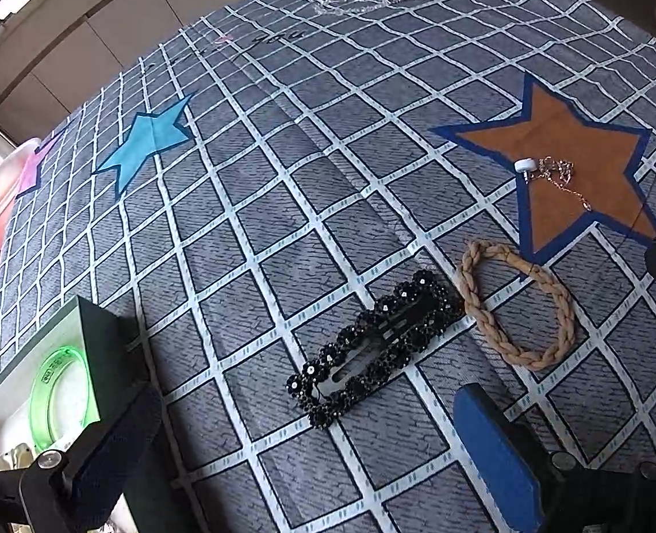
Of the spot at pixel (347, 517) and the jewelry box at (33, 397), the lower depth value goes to the spot at pixel (347, 517).
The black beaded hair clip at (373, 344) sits 15 cm from the camera.
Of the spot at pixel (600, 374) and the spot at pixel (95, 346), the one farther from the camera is the spot at pixel (95, 346).
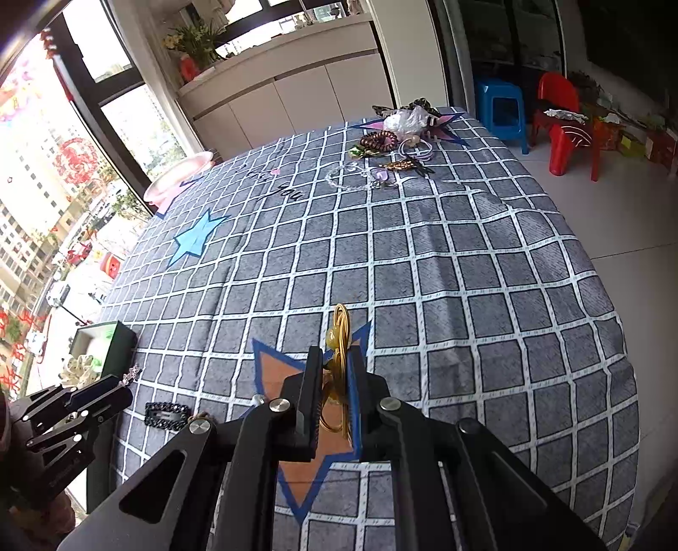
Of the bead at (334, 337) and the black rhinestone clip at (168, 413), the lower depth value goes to the bead.
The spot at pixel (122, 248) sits 96 cm from the camera.
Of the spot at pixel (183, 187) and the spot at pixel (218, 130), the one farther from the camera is the spot at pixel (218, 130).
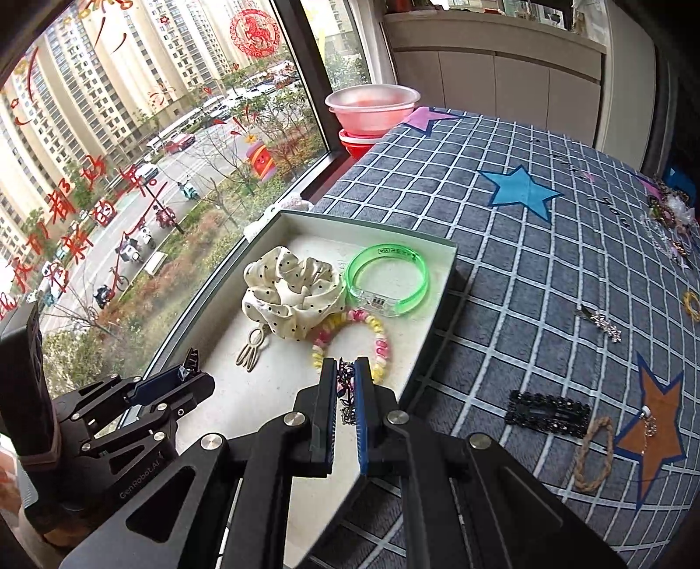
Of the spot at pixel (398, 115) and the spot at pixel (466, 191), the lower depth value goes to the spot at pixel (466, 191).
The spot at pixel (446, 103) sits 112 cm from the camera.
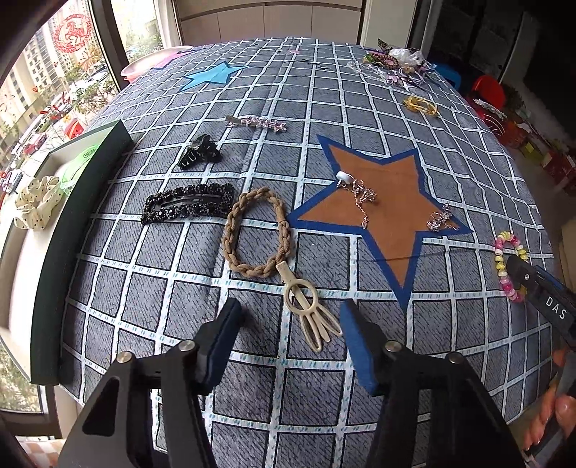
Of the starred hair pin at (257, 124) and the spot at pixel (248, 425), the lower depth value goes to the spot at pixel (248, 425).
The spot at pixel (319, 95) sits 23 cm from the camera.
